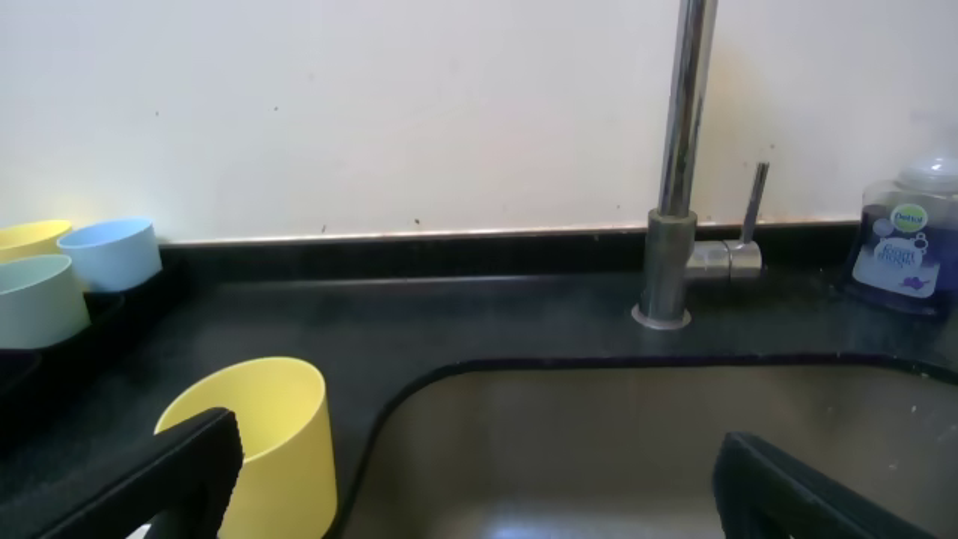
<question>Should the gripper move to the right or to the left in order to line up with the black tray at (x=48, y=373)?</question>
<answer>left</answer>
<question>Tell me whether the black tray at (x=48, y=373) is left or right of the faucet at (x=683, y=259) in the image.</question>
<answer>left</answer>
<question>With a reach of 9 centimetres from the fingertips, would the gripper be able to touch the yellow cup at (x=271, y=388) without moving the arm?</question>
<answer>nope</answer>
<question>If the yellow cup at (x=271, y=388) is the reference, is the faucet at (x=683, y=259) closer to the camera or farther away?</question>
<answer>farther</answer>
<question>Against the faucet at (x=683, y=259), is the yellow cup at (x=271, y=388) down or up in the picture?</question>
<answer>down</answer>
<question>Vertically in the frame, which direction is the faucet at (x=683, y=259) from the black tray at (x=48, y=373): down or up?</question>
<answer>up</answer>
